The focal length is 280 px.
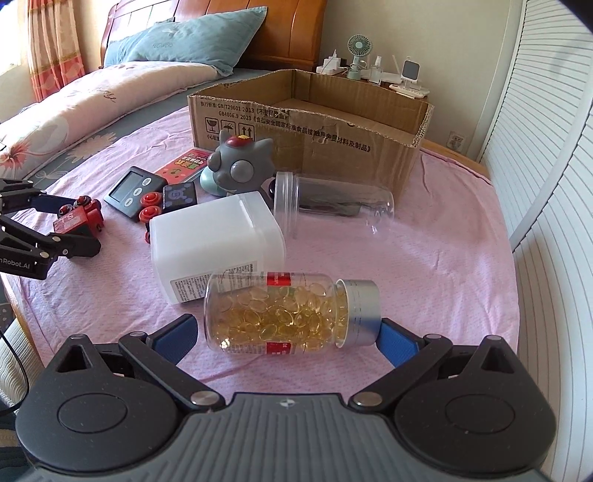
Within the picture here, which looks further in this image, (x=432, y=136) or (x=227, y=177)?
(x=432, y=136)

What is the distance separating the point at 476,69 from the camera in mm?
802

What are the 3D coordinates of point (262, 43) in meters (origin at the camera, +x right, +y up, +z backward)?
(-0.120, 0.953, -0.979)

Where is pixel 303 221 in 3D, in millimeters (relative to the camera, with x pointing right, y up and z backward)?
(12, 29, -242)

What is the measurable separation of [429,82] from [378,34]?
1.056ft

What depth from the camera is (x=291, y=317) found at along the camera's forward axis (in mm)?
122

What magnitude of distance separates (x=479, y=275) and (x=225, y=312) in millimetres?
219

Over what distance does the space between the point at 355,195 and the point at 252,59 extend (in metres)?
1.201

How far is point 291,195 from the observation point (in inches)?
7.46

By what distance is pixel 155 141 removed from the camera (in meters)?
0.350

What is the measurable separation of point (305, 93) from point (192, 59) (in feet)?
2.580

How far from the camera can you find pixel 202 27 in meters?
0.844

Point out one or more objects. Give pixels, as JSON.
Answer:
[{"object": "clear empty jar", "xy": [334, 204]}]

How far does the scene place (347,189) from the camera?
21.4cm

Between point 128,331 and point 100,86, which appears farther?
point 100,86

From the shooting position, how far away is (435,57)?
86.4cm

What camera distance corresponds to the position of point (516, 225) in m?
0.564

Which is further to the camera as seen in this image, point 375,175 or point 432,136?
point 432,136
